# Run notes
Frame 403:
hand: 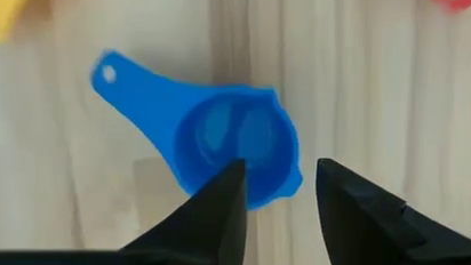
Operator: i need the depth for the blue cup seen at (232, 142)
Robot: Depth: 26.4 cm.
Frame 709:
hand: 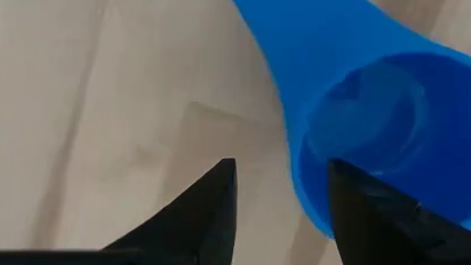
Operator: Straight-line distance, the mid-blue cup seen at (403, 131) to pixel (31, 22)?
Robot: About 17.1 cm.
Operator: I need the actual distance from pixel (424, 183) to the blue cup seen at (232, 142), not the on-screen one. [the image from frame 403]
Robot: Close to 15.4 cm.
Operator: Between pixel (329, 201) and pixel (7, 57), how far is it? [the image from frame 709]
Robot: My estimate is 15.1 cm.
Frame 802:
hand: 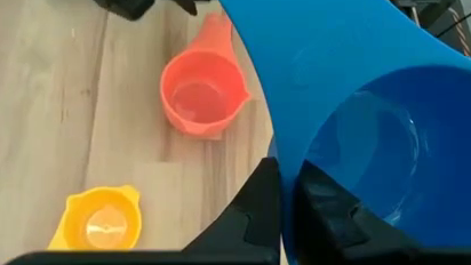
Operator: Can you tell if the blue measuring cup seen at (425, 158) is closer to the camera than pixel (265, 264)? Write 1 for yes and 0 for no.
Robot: 0
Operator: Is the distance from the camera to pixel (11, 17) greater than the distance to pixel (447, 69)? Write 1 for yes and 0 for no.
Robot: 1
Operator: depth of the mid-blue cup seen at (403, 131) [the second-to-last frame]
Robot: It's about 16.7 cm away.
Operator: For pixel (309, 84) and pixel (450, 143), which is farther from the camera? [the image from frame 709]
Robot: pixel (450, 143)
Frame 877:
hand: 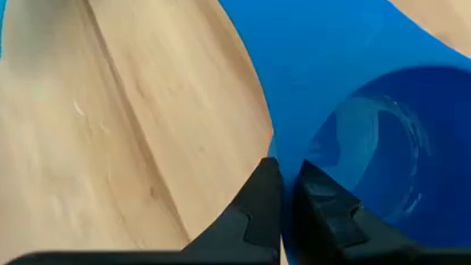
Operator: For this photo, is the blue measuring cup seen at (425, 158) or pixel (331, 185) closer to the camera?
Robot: That would be pixel (331, 185).
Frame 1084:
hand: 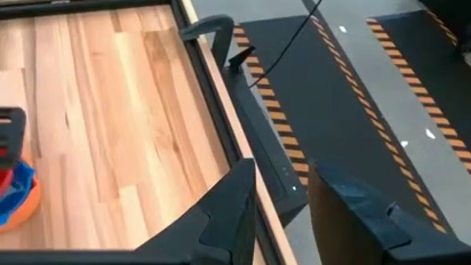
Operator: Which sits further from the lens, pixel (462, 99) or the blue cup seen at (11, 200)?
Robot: Pixel (462, 99) is the more distant one.
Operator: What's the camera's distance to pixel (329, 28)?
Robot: Approximately 199.0 cm.
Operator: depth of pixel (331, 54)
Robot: Roughly 189.7 cm from the viewpoint.
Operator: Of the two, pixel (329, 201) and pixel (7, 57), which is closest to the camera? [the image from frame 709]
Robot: The closer one is pixel (329, 201).
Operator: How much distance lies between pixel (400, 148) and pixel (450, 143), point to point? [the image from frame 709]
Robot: Around 2.2 cm, point to point.
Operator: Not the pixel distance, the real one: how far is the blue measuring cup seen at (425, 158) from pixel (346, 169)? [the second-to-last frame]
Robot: Around 3.0 cm, point to point.
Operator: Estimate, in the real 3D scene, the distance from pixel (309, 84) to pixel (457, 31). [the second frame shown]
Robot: roughly 9.0 cm
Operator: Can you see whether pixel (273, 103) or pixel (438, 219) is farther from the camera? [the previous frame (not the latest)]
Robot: That's pixel (438, 219).
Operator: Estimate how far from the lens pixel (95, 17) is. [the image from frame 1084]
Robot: 63.4 cm.
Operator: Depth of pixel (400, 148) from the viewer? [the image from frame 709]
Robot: Depth: 16.7 cm.
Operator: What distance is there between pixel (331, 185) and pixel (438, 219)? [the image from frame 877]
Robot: Looks like 6.7 cm.
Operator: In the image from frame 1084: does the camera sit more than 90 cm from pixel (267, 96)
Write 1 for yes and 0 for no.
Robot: 1
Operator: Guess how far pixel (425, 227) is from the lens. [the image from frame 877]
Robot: About 13.0 cm.
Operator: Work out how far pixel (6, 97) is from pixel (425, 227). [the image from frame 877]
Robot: About 26.6 cm.
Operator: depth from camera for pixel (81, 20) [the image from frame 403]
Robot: Around 25.9 cm.
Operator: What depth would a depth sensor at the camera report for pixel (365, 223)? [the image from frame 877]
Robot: 6.7 cm or so.
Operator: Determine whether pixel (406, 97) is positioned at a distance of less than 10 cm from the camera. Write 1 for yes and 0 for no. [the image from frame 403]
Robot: 0
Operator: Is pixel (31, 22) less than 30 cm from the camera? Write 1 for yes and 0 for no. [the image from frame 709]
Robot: 1
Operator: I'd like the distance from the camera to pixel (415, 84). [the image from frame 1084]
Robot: Maybe 190.5 cm.
